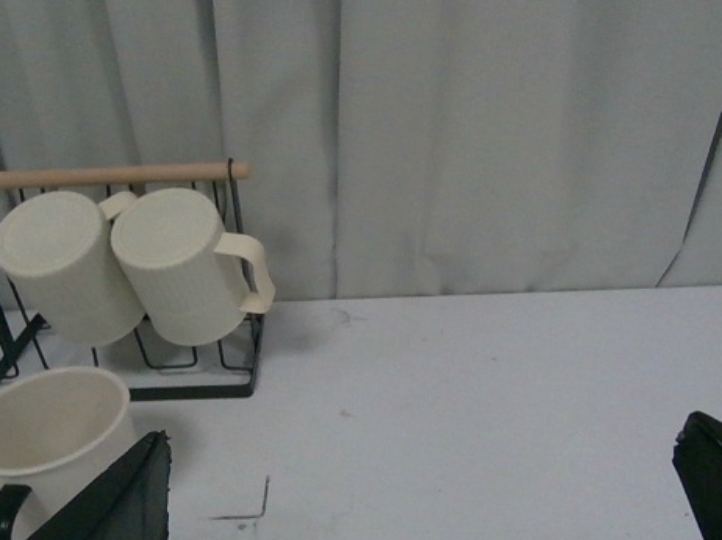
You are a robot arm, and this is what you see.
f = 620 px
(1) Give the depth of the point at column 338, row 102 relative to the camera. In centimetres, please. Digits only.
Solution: 51.2
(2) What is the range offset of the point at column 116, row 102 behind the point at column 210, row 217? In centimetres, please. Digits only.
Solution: 7.3
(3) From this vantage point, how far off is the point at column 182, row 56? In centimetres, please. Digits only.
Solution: 47.3
